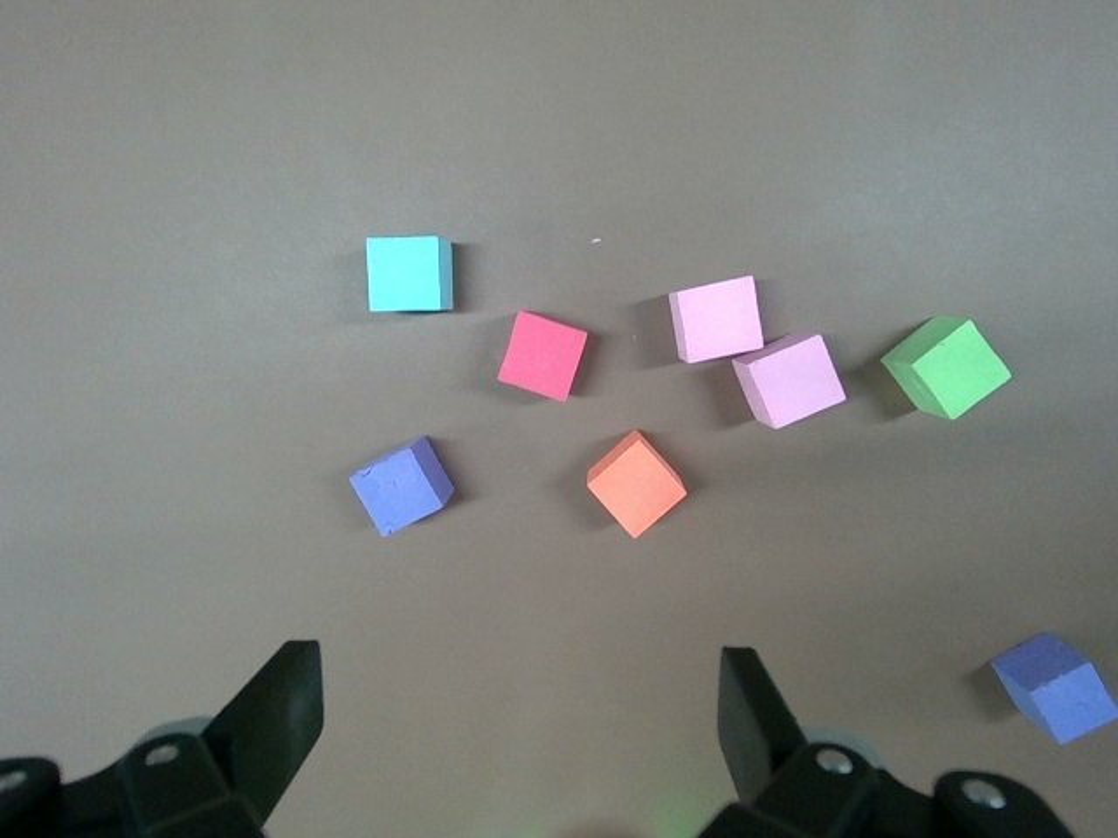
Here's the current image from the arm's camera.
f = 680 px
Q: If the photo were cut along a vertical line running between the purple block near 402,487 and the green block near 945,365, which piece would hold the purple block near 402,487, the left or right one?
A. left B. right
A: A
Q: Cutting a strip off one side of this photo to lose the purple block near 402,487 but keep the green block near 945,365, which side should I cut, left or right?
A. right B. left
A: B
